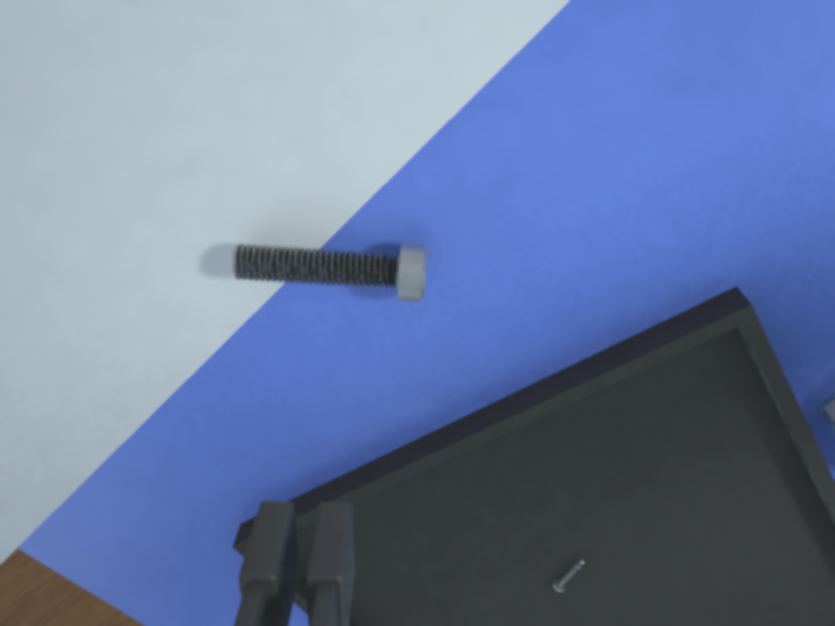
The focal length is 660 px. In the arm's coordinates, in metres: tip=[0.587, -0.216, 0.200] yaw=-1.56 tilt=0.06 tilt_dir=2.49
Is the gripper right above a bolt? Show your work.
Bolt: pixel (335, 268)
Where the gripper would land: (381, 225)
Error right in the image ≈ -0.018 m
Error up in the image ≈ -0.012 m
Image right, in the arm's axes = (cos(yaw), sin(yaw)) = (cos(-1.56), sin(-1.56)) = (0.011, -1.000)
Image up, in the arm's axes = (-sin(yaw), cos(yaw)) = (1.000, 0.011)
Move = error right * image right + error up * image up = -0.018 * (0.011, -1.000) + (-0.012) * (1.000, 0.011) = (-0.012, 0.018) m
Goal = tip + move = (0.587, -0.216) + (-0.012, 0.018) = (0.575, -0.198) m
Length of the move = sqrt((-0.012)^2 + 0.018^2) = 0.022 m
Lined up (within 0.02 m)? 0.022 >= 0.02, so no
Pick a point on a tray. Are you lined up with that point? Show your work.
Tray: pixel (607, 491)
Where the gripper would land: (381, 225)
Error right in the image ≈ 0.120 m
Error up in the image ≈ -0.147 m
Image right, in the arm's axes = (cos(yaw), sin(yaw)) = (cos(-1.56), sin(-1.56)) = (0.011, -1.000)
Image up, in the arm's axes = (-sin(yaw), cos(yaw)) = (1.000, 0.011)
Move = error right * image right + error up * image up = 0.120 * (0.011, -1.000) + (-0.147) * (1.000, 0.011) = (-0.146, -0.122) m
Goal = tip + move = (0.587, -0.216) + (-0.146, -0.122) = (0.441, -0.338) m
Length of the move = sqrt((-0.146)^2 + (-0.122)^2) = 0.190 m
Lined up (within 0.02 m)? 0.190 >= 0.02, so no
